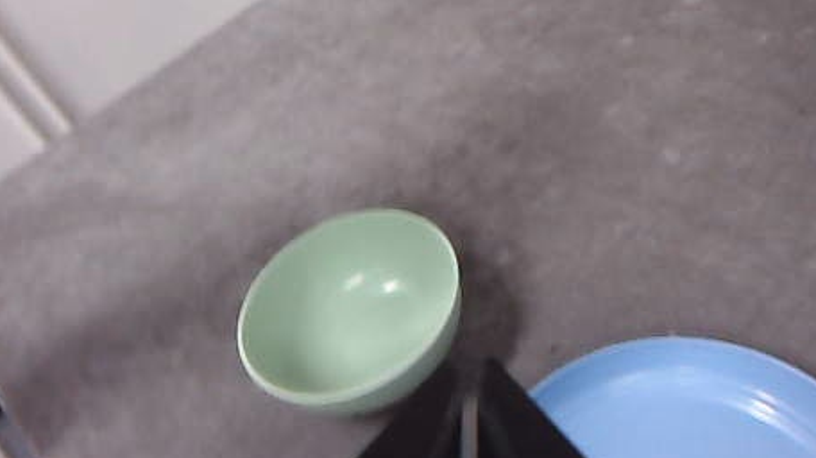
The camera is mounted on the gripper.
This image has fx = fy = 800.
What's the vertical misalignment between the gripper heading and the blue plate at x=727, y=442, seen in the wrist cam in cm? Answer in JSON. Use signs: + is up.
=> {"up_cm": -19.1}
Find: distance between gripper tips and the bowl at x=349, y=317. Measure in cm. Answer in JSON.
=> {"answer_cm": 41.6}
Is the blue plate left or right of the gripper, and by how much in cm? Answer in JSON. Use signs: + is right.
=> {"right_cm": 13.1}
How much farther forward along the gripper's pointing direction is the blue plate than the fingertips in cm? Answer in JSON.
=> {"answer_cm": 22.8}
